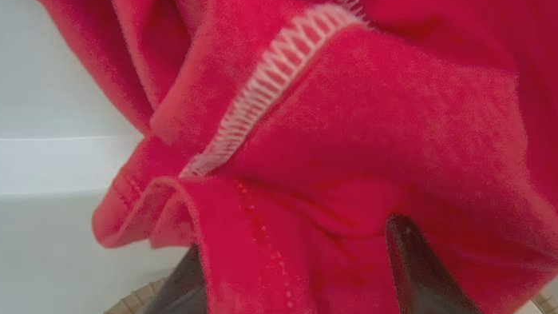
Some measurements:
the camera and point (x=13, y=134) less than 30 centimeters apart? yep
What distance separates point (x=14, y=121) from the camera? I need it in centimeters. Approximately 18.6 centimeters.
distance from camera to point (x=77, y=155)? I need it in centimeters. Point (x=77, y=155) sits about 20.3 centimeters away.
Measure the straight-line distance from point (x=77, y=155) to point (x=13, y=134). I need it in centimeters. I'd say 2.9 centimeters.
Depth reading at point (x=75, y=145)? I need it in centimeters. Estimated at 20.0 centimeters.
What's the distance to point (x=5, y=119) from the camera position? I need it in centimeters. Approximately 18.4 centimeters.
what depth is point (x=52, y=163) at
I need it in centimeters. It's about 20.4 centimeters away.
